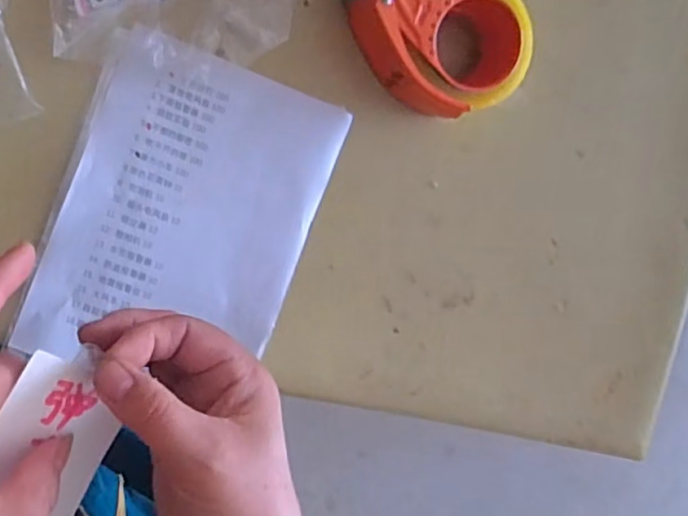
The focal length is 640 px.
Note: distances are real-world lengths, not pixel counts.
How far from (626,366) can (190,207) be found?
46.3 cm

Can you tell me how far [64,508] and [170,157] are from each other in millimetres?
328

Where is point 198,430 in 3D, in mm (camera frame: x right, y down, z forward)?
(-62, 72, 268)

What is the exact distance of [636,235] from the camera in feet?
2.331

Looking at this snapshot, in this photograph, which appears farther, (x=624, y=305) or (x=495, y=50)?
(x=624, y=305)

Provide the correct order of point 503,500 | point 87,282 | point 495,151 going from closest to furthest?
point 87,282, point 495,151, point 503,500

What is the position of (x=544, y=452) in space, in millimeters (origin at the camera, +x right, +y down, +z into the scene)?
(463, 469, 1749)

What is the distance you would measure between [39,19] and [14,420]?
371mm

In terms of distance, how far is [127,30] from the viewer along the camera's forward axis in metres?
0.509

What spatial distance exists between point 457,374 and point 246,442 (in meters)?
0.411

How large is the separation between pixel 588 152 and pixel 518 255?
12.0 cm

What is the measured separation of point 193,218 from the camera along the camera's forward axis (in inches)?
21.79

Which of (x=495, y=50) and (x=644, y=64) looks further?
(x=644, y=64)

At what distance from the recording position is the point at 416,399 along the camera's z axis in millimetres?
649

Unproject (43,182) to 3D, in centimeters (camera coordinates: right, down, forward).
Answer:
(-25.1, -6.4, 49.7)

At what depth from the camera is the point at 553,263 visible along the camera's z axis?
689 mm

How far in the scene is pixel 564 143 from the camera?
2.214 ft

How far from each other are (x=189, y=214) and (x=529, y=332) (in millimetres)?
352

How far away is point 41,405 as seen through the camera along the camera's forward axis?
10.28 inches

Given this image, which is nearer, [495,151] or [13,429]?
[13,429]

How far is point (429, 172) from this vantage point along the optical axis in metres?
0.629

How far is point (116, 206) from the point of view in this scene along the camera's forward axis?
0.526 metres

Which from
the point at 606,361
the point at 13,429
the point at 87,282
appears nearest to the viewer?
the point at 13,429
